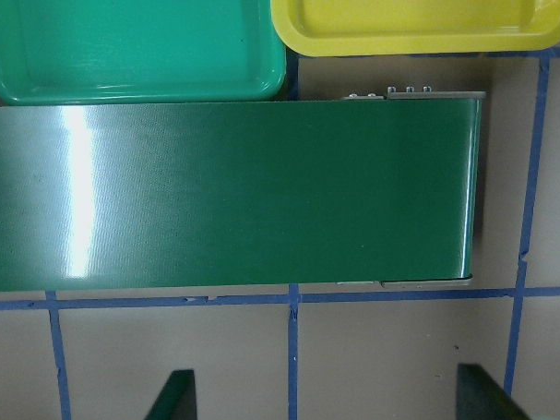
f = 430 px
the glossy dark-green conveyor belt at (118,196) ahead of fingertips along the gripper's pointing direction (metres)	0.191
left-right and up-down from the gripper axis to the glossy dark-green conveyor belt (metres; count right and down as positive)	-0.151, -0.057
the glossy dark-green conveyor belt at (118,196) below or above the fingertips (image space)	above
